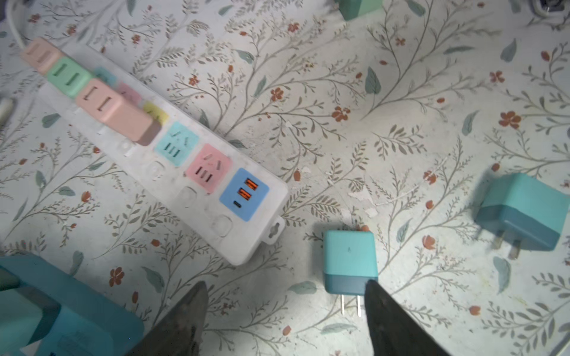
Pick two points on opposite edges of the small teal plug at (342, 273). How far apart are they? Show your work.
Real span ≈ 4.1 cm
Endpoints: (324, 273), (377, 273)
Apparent span = 377 − 324 = 53 px
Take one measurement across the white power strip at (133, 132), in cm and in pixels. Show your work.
Real span ≈ 7.5 cm
Endpoints: (112, 158), (163, 98)
Apparent span = √((163 − 112)² + (158 − 98)²) = 79 px
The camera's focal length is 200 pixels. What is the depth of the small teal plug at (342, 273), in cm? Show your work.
Distance from the camera = focal length × real span / apparent span = 200 × 4.1 / 53 = 15.5 cm
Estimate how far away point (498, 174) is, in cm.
18.6
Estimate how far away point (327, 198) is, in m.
0.198
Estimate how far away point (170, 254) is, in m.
0.200
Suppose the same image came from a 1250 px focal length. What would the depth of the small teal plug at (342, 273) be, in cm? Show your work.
Distance from the camera = focal length × real span / apparent span = 1250 × 4.1 / 53 = 96.7 cm
